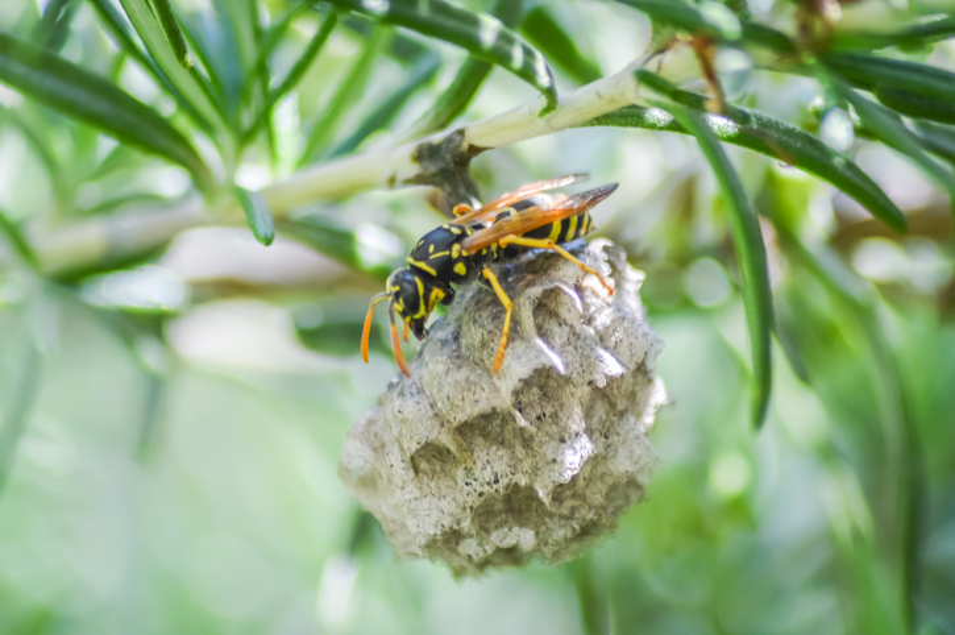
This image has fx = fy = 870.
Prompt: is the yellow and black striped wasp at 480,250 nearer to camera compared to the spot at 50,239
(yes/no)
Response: Yes.

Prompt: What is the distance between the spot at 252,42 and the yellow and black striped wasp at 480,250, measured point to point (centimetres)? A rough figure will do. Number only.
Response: 3

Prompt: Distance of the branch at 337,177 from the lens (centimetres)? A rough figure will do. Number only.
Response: 7

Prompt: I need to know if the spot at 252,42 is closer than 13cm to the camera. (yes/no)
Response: Yes.

